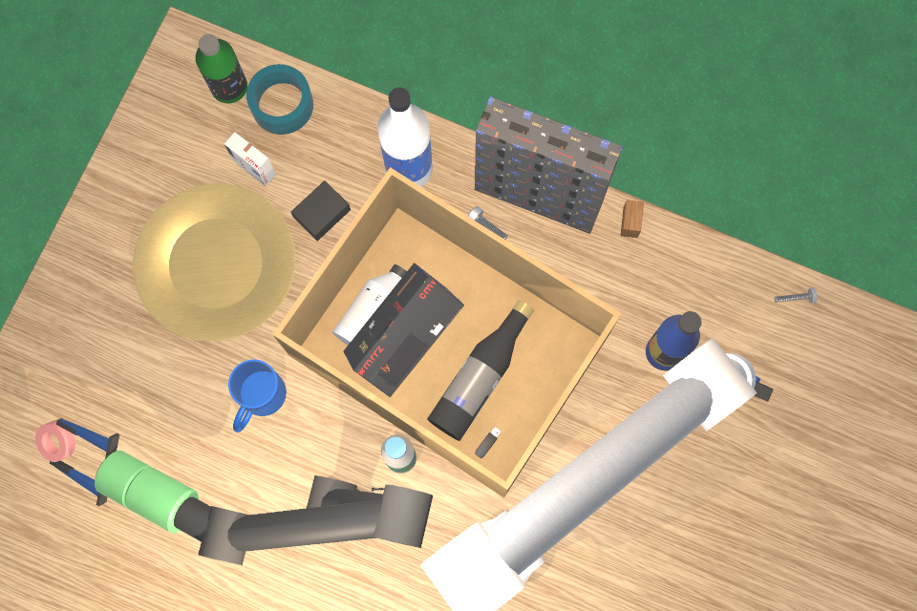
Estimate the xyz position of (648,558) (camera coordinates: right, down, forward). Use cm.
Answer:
(28.5, 38.2, 188.0)

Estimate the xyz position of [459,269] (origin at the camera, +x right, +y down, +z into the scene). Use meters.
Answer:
(0.002, -0.057, 1.975)

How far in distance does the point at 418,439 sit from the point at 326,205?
0.397 m

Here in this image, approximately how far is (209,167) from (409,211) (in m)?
0.335

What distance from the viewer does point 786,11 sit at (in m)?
2.845

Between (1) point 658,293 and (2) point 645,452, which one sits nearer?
(2) point 645,452

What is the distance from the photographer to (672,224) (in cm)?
199.2

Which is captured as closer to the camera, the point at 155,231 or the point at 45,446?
the point at 45,446

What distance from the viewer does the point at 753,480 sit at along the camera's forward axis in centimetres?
190.4

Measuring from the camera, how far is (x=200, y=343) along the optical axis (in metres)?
1.955

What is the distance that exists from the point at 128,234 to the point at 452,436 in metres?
0.612

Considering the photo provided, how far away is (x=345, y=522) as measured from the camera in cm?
155.1

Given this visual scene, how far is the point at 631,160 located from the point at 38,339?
1.374m

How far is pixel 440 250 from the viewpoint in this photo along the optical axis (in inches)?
78.03

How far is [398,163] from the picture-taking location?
6.172 feet

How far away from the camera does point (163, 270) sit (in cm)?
197.4

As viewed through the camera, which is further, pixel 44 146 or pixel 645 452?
pixel 44 146

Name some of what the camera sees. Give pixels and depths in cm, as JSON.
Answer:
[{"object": "bottle", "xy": [221, 69], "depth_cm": 192.1}]
